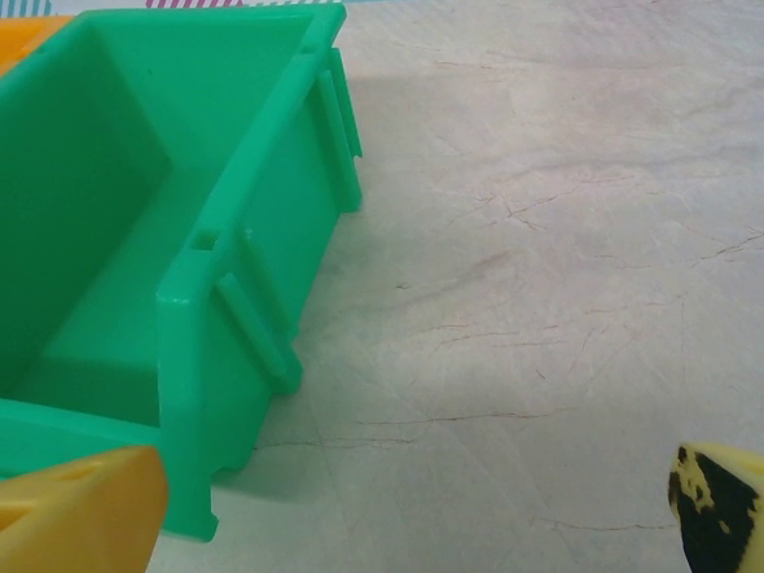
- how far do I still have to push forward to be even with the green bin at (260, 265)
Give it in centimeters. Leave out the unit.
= 6.2
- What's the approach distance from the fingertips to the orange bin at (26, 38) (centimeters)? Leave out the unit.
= 18.0
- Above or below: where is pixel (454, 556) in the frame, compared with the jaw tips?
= below
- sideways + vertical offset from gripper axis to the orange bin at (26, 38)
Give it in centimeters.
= left by 17.3, up by 6.9
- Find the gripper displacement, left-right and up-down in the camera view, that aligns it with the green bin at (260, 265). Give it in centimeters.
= left by 4.3, up by 1.3
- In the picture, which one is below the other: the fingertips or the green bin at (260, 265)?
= the fingertips
